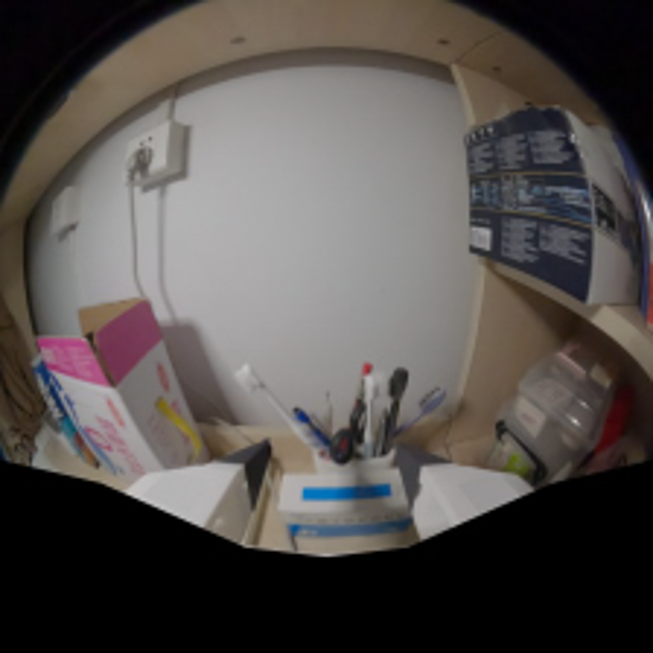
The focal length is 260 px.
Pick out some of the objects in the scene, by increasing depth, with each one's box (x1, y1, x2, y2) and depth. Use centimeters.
white toothbrush: [233, 364, 324, 452], 19.8 cm
white toothbrush: [364, 373, 379, 458], 19.9 cm
white and blue box: [280, 469, 414, 536], 20.7 cm
white power outlet: [125, 120, 187, 187], 22.1 cm
blue pen: [294, 408, 329, 449], 22.2 cm
red pen: [350, 364, 373, 443], 22.9 cm
white pen holder: [312, 449, 394, 475], 23.9 cm

